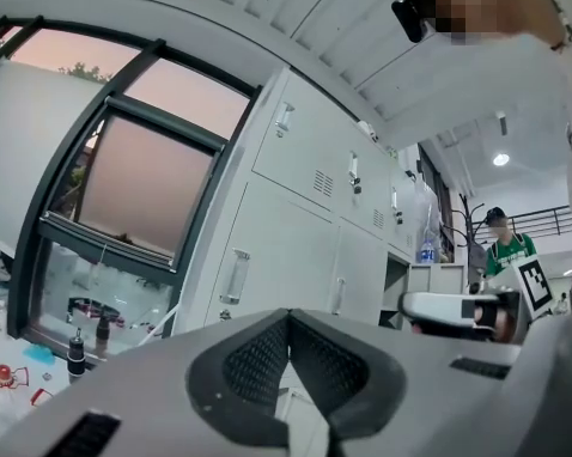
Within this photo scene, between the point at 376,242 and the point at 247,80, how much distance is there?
1546mm

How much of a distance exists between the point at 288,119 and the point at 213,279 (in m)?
0.464

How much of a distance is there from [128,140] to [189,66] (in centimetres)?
82.8

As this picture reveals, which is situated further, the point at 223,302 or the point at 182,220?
the point at 182,220

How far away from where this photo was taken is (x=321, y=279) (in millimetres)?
458

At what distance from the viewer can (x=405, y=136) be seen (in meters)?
1.448

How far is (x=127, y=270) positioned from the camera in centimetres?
72.8

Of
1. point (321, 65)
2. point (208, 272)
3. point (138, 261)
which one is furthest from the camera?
point (321, 65)

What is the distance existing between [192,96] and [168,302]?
4.705 ft

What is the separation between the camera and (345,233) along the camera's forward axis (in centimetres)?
52.7

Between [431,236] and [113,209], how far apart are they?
6.116 ft

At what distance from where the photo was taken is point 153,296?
34.87 inches

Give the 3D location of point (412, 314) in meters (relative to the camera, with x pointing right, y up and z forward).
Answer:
(0.124, -0.085, 0.149)

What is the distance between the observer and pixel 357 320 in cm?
51.4

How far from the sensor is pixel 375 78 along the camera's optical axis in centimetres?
120.8

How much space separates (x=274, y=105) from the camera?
451mm

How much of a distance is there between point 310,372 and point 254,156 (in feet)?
1.353

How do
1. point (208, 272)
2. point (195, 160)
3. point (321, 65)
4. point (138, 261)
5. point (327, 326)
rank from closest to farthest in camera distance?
point (327, 326) < point (208, 272) < point (138, 261) < point (195, 160) < point (321, 65)

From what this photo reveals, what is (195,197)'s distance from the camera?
3.211ft

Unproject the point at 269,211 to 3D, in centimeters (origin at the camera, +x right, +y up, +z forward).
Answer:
(-3.7, 3.9, 40.5)

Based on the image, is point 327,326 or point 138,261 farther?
point 138,261

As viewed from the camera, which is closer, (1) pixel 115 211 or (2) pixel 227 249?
(2) pixel 227 249

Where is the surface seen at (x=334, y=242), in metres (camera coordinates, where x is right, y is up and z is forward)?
(0.136, -0.039, 0.499)
